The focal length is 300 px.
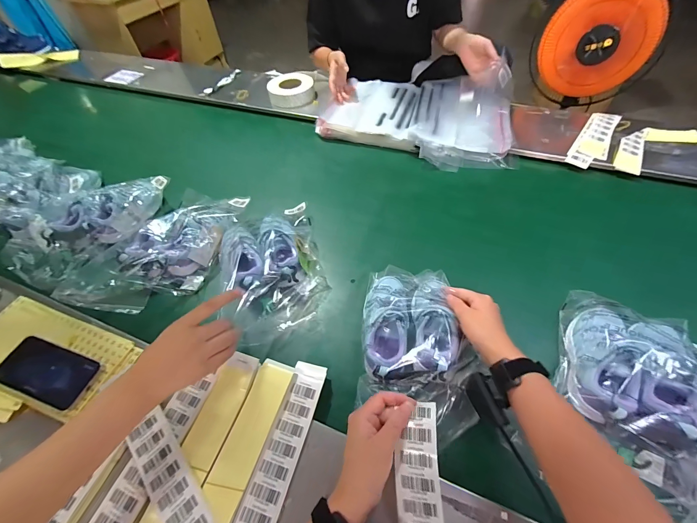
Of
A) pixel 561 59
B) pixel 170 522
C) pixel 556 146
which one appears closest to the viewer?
pixel 170 522

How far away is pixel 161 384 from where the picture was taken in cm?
35.9

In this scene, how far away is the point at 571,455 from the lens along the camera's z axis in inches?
11.56

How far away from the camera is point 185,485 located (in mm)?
381

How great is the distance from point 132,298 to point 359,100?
31.88 inches

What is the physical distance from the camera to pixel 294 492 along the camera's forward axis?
0.387 m

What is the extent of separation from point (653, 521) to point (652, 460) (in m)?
0.221

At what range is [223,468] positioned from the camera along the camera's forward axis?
1.279ft

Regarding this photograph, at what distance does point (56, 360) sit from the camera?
480 millimetres

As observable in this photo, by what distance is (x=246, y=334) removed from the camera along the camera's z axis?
504mm

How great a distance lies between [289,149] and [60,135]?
0.749m

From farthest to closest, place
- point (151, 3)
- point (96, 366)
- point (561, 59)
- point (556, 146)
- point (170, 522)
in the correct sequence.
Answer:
point (151, 3) > point (561, 59) > point (556, 146) > point (96, 366) > point (170, 522)

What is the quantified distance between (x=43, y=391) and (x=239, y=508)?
1.194ft

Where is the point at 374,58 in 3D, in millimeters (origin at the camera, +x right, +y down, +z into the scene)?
(89, -700, 1032)

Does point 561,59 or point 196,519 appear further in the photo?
point 561,59

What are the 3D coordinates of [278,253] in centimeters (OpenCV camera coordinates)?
(-13.3, -1.5, 57.2)

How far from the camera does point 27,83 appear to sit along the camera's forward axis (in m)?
1.298

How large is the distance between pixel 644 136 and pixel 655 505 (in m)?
0.895

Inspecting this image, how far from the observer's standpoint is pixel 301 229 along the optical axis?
0.633 meters

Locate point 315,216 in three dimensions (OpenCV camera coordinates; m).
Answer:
(-0.079, -0.108, 0.719)

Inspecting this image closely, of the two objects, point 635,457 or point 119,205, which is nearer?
point 635,457

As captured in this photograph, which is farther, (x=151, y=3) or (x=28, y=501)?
(x=151, y=3)

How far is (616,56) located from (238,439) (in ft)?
4.217
